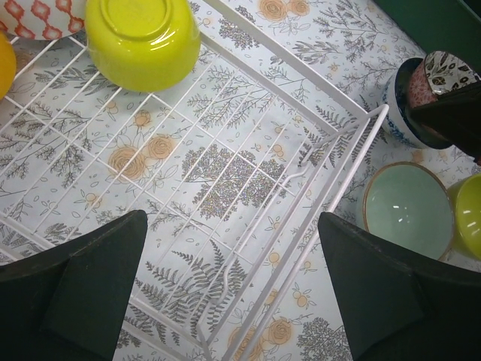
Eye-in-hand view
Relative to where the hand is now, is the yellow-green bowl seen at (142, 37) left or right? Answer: left
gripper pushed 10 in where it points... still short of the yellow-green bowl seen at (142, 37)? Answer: no
